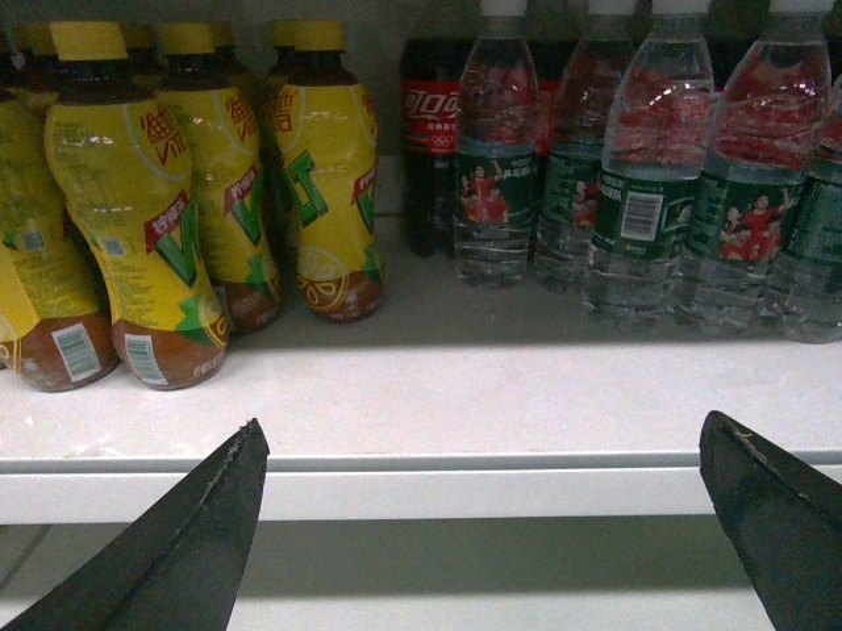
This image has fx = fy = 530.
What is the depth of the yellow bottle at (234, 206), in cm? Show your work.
True span ≈ 19.6 cm
Endpoints: (183, 24), (268, 322)
Span in pixels = √((268 - 183)² + (322 - 24)²) = 310 px
Depth = focal length × true span / span in pixels = 530 × 19.6 / 310 = 33.5 cm
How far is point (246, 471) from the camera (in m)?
0.089
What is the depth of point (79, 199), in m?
0.266
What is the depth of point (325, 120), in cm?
32.4
